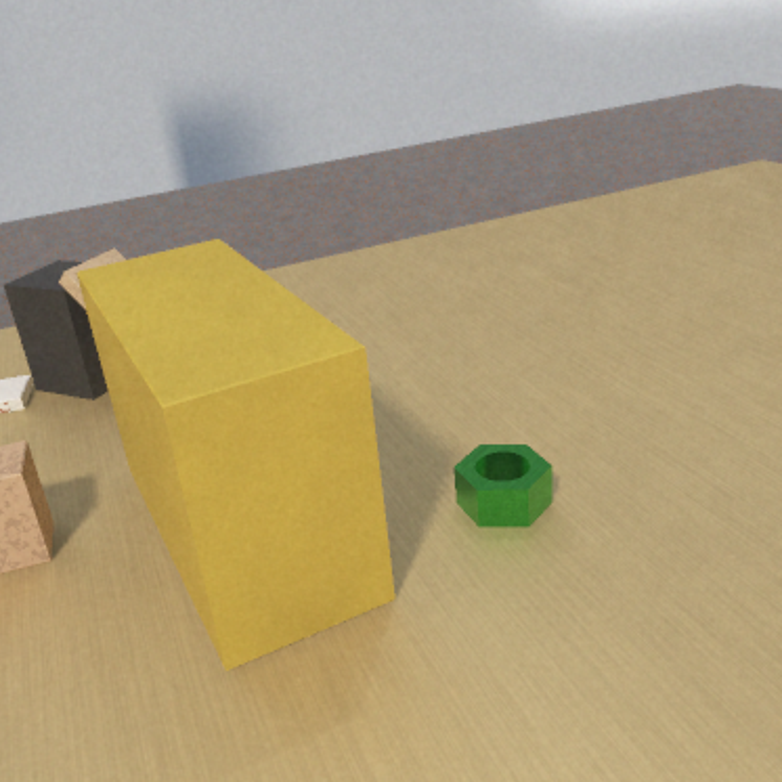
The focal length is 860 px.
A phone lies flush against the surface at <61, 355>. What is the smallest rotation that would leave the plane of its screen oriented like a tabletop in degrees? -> ~90°
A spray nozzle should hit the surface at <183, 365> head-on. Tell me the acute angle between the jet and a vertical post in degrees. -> ~0°
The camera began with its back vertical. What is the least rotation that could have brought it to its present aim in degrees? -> ~27°
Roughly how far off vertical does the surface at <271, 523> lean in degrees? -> ~0°
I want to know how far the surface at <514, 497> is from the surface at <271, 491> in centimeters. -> ~12 centimeters
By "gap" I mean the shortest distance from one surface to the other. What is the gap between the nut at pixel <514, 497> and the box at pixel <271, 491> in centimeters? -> ~5 centimeters
